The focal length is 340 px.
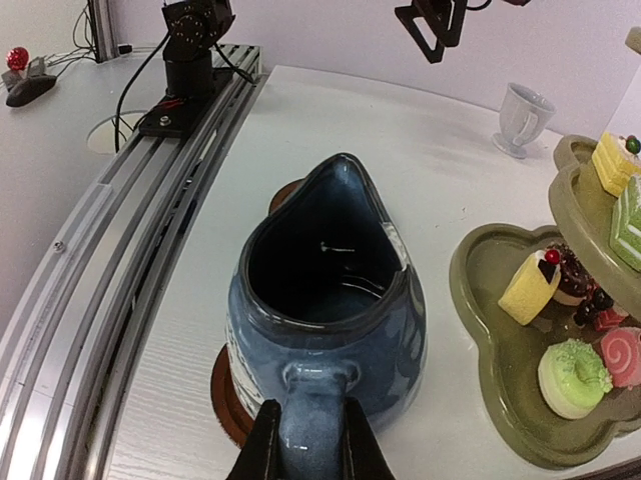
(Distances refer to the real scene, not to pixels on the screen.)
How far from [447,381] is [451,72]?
1.758ft

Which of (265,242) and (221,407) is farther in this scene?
(221,407)

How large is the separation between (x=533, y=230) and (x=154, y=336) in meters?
0.409

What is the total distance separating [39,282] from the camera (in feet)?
0.723

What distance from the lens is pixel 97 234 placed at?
0.263 metres

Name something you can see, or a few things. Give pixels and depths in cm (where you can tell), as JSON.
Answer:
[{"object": "coaster", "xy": [228, 395]}, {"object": "pot", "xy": [326, 301], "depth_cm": 15.2}]

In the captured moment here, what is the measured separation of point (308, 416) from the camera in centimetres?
7.4

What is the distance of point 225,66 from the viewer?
488mm

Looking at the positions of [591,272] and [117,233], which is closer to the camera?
[591,272]

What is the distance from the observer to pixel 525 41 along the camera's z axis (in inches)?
18.31

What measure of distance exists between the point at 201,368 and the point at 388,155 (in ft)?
1.047

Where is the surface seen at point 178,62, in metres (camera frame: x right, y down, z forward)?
(-0.163, -0.216, 0.358)

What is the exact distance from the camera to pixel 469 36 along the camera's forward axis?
0.483 metres

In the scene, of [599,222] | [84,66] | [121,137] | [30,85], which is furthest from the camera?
[84,66]

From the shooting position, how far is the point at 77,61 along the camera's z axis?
52.3 centimetres

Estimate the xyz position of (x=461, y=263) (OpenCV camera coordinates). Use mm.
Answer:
(132, 20, 289)

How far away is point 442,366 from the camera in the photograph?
0.780 ft

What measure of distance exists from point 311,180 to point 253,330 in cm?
5.8
